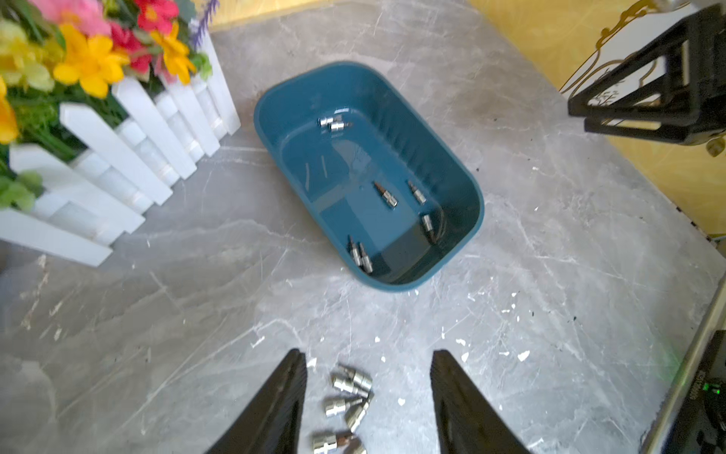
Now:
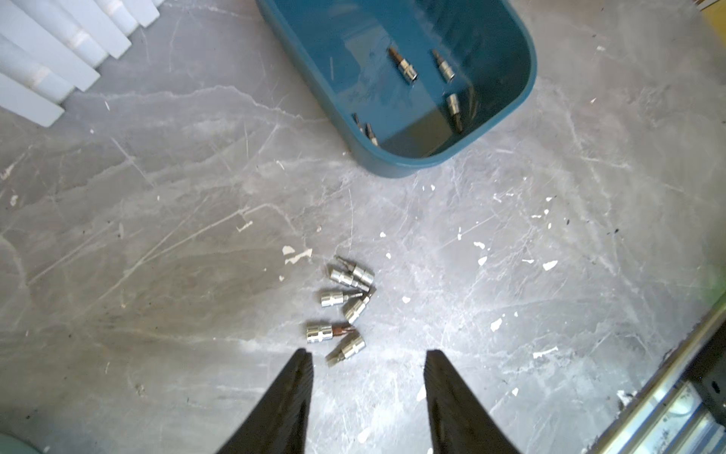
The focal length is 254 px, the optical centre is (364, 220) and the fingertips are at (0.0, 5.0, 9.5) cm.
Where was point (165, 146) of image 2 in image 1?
[193, 274]
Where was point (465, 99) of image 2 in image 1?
[436, 218]
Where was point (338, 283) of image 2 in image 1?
[341, 390]
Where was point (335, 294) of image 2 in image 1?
[338, 402]
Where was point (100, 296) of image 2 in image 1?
[122, 423]
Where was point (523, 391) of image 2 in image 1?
out of view
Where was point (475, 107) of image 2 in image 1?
[444, 226]
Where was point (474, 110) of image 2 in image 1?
[444, 228]
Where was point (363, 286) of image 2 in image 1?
[363, 392]
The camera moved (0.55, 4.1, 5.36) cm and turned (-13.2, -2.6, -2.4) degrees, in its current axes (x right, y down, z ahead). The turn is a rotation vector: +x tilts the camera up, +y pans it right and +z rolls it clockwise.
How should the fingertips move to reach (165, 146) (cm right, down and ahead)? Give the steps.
Same point in image 1: (193, 274)
Lens distortion: small, but non-square pixels can throw off triangulation
Estimated depth ~ 20.9 cm
Right of the camera ~ -16.5 cm
Down from the camera ~ -5.7 cm
From the fingertips = (right, down, depth) - fingertips = (-16.5, -5.7, 20.9) - (0.0, 5.0, 9.5) = (-16.5, -10.7, 11.4) cm
Between the fingers? no
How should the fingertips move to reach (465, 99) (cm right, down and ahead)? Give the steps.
Same point in image 1: (436, 218)
Lens distortion: small, but non-square pixels can throw off triangulation
Estimated depth ~ 25.0 cm
Right of the camera ~ 9.9 cm
Down from the camera ~ -11.2 cm
From the fingertips = (right, down, depth) - fingertips = (9.9, -11.2, 25.0) - (0.0, 5.0, 9.5) = (9.9, -16.2, 15.5) cm
Between the fingers? no
